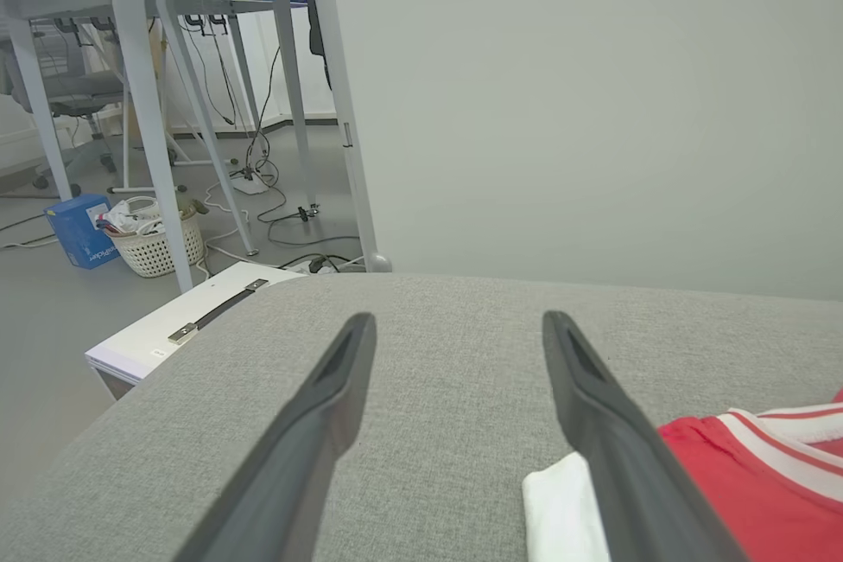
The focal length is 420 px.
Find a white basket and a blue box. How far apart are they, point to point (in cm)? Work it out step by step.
White basket: at (144, 249), depth ≈ 117.5 cm
Blue box: at (72, 217), depth ≈ 121.0 cm
Difference across the image ≈ 27.2 cm
Depth difference = 121.0 - 117.5 = 3.5 cm
Total distance = √(difference across the image² + depth difference²) = √(27.2² + 3.5²) = 27.4 cm
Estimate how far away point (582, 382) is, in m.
0.08
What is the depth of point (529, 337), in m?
0.31
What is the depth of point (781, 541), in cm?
16.6
